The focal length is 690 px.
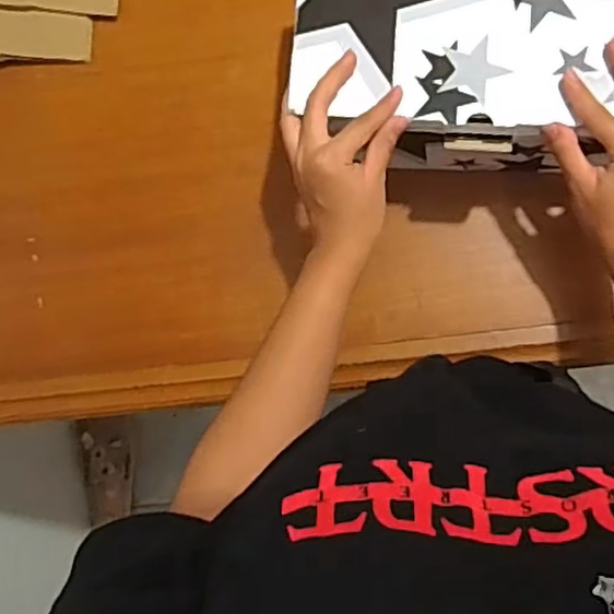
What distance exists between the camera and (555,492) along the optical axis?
24.0cm

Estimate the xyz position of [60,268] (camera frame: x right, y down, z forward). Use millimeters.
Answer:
(-228, -35, 668)

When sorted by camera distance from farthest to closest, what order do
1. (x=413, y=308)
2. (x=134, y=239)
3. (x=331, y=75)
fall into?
(x=134, y=239), (x=413, y=308), (x=331, y=75)

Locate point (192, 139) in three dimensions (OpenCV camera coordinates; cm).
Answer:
(-10.4, -15.4, 65.7)

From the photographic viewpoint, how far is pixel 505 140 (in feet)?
1.666

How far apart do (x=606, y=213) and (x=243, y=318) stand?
0.324m

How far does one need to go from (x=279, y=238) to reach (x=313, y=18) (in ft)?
0.620

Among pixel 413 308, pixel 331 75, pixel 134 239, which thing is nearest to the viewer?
pixel 331 75

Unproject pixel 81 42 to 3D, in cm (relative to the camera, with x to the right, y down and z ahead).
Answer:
(-20.7, -24.5, 67.7)

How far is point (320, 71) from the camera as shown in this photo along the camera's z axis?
20.20 inches

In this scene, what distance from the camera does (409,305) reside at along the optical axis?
23.69 inches

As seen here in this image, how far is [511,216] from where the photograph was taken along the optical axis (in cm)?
59.2

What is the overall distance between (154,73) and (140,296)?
20.9 cm

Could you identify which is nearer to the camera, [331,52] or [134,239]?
[331,52]

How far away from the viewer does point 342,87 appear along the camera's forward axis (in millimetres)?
507

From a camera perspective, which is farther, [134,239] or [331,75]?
[134,239]

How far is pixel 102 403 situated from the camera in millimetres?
640

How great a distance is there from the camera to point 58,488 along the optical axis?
133.8 centimetres

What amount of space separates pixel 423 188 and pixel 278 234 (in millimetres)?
137

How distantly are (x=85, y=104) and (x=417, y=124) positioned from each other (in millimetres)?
341

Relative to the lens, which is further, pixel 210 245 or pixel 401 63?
pixel 210 245

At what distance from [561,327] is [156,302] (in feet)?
1.196

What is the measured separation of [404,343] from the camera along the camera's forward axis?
600 millimetres
